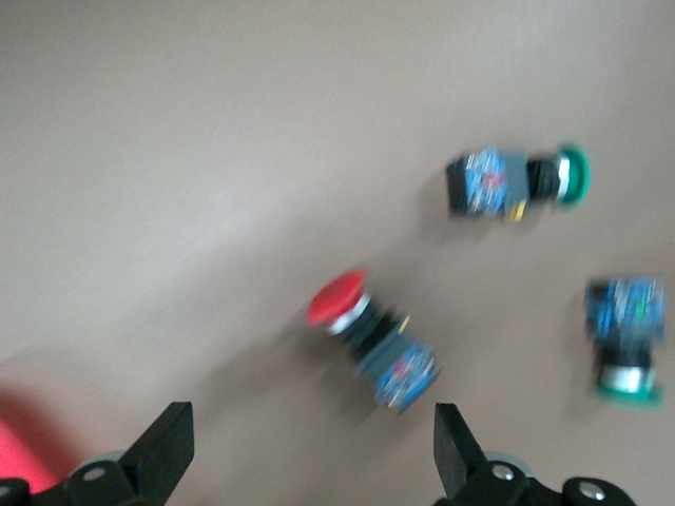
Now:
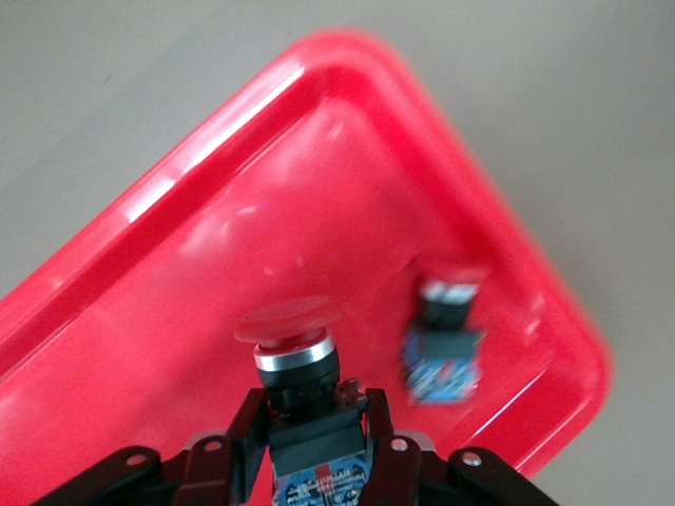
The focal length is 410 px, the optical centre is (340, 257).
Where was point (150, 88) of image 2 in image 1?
out of view
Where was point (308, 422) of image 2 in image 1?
moved
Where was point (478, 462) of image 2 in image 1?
on the gripper
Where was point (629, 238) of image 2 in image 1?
out of view
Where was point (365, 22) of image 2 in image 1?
[40, 352]
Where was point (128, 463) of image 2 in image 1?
on the gripper
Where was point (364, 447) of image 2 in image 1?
on the gripper
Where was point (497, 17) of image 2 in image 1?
[179, 345]
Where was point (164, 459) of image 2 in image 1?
on the gripper
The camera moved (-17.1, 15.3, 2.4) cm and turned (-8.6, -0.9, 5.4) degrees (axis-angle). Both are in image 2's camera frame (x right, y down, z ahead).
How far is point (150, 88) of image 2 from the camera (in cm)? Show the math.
Same point in image 1: out of view, so can't triangulate
Estimated depth ~ 19.7 cm
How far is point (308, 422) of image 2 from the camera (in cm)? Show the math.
Same point in image 1: it moved, so can't triangulate
Estimated depth ~ 14.2 cm
